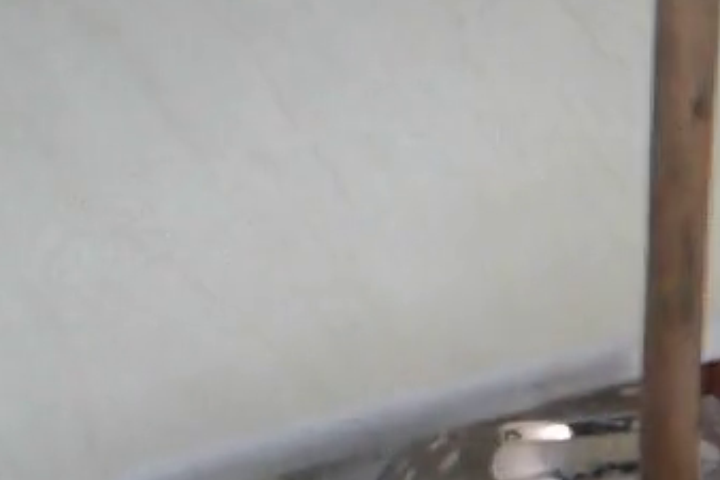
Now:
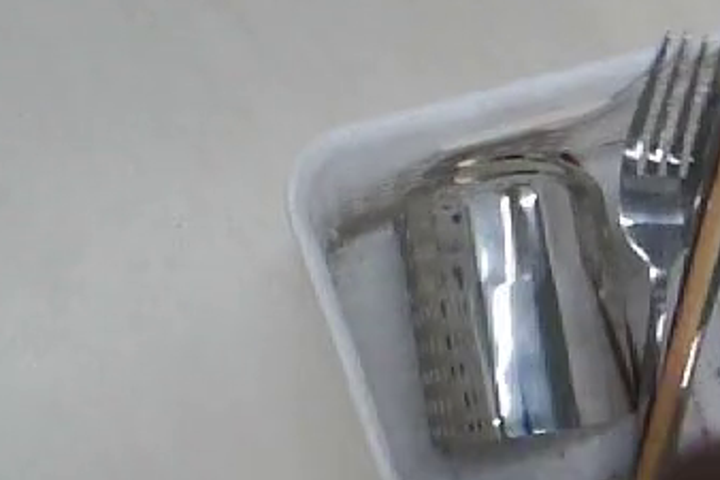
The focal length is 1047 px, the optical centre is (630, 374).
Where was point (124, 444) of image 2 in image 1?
out of view
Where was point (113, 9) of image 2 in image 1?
out of view
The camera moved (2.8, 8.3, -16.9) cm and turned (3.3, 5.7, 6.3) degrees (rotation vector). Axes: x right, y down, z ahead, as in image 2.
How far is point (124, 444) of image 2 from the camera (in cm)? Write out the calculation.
In image 1: out of view, so can't triangulate
Depth by eye ≈ 32.9 cm
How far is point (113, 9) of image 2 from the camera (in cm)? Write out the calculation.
In image 1: out of view, so can't triangulate
Depth by eye ≈ 32.7 cm
